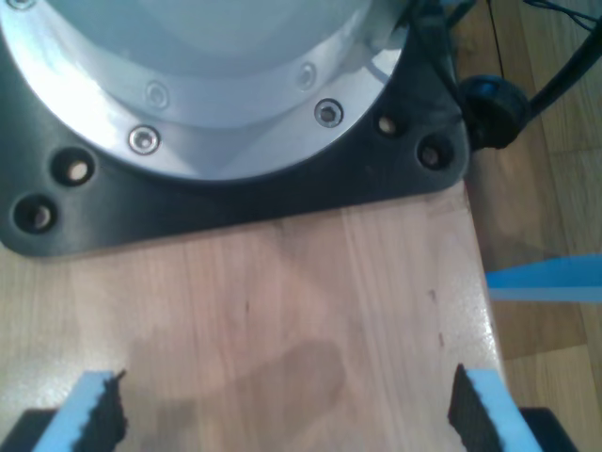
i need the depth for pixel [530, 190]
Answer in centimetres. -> 96.2
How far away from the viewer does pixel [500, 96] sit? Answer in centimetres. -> 18.2
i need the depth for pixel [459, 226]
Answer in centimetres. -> 18.9
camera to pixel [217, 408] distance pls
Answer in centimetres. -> 17.4
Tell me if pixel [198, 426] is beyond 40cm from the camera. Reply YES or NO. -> NO
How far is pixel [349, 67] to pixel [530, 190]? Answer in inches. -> 35.8
